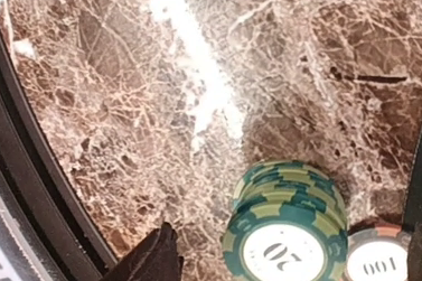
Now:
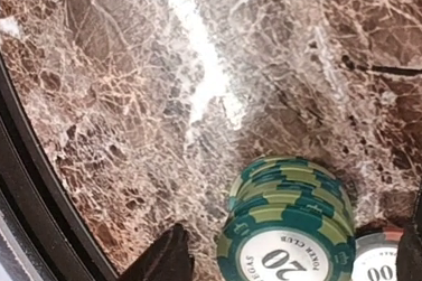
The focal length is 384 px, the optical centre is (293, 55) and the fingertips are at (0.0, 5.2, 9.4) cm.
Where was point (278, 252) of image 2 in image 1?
[277, 245]
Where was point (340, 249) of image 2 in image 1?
[333, 240]
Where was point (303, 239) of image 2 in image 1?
[300, 232]
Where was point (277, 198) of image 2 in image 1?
[274, 196]
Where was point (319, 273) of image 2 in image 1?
[315, 264]
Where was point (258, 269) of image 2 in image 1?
[259, 261]
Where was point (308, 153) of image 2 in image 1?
[303, 157]
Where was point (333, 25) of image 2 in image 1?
[321, 40]
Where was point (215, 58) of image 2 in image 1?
[217, 73]
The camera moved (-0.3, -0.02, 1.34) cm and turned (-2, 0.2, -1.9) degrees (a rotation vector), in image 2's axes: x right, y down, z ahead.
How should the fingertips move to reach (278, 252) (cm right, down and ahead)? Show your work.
In image 1: (277, 245)
Lens distortion: noticeable, but triangulation still works here
With the camera's turn undone = (277, 245) rotated by (2, -0.2, 1.9) degrees = (270, 228)
Parallax in y = 228 - 252 = -24 px
Pixels from centre = 228 - 55 = 173 px
Depth = (focal length * move down - pixels from centre * move ahead) / parallax = (384 * (-0.02) - 173 * 1.34) / (-24) = (-7.68 - 231.82) / (-24) = -239.5 / (-24) = 10.0 cm
Right of the camera ≈ -0.4 cm
Down from the camera ≈ 5.6 cm
From the fingertips = (right, down, depth) - fingertips = (-0.4, 5.6, 10.0) - (0.0, 5.2, 9.4) = (-0.4, 0.4, 0.6) cm
If I closed now, would that point be between the fingertips? yes
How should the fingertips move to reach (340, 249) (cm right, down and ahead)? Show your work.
In image 1: (333, 240)
Lens distortion: noticeable, but triangulation still works here
With the camera's turn undone = (333, 240) rotated by (2, -0.2, 1.9) degrees = (325, 225)
Parallax in y = 225 - 249 = -24 px
Pixels from centre = 225 - 55 = 170 px
Depth = (focal length * move down - pixels from centre * move ahead) / parallax = (384 * (-0.02) - 170 * 1.34) / (-24) = (-7.68 - 227.8) / (-24) = -235.48 / (-24) = 9.8 cm
Right of the camera ≈ 1.3 cm
Down from the camera ≈ 5.4 cm
From the fingertips = (right, down, depth) - fingertips = (1.3, 5.4, 9.8) - (0.0, 5.2, 9.4) = (1.3, 0.2, 0.4) cm
If I closed now, would that point be between the fingertips? yes
